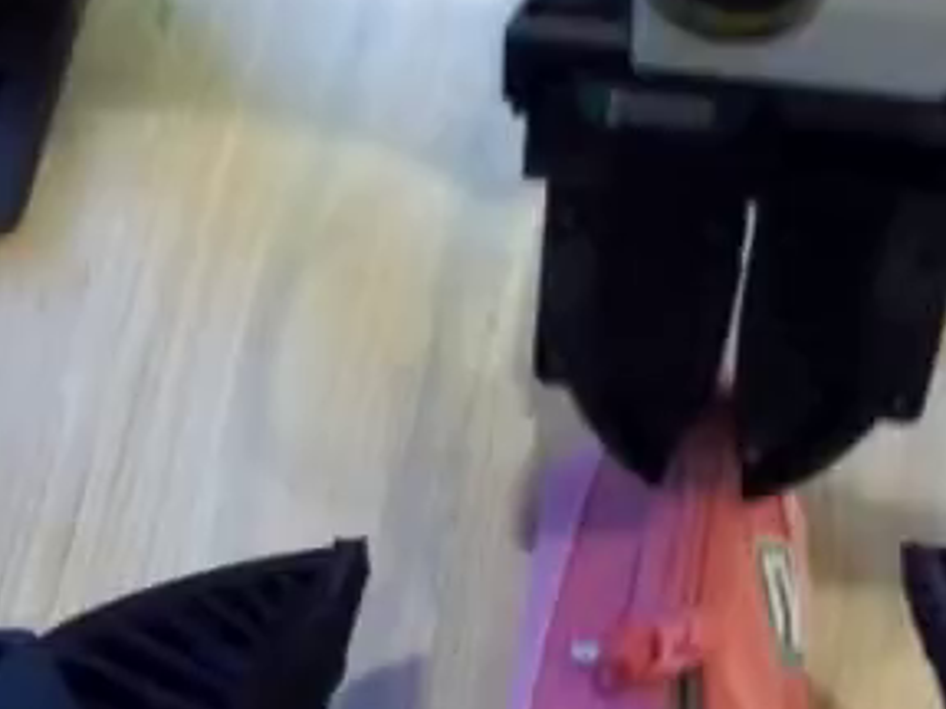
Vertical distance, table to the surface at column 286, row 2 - 0 millimetres
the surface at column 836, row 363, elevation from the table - 128 millimetres
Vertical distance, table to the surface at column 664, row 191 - 157 millimetres
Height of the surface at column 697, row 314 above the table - 133 millimetres
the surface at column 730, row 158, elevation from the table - 164 millimetres
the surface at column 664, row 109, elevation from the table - 174 millimetres
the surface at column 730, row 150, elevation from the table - 166 millimetres
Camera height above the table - 371 millimetres
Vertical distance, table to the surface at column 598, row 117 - 166 millimetres
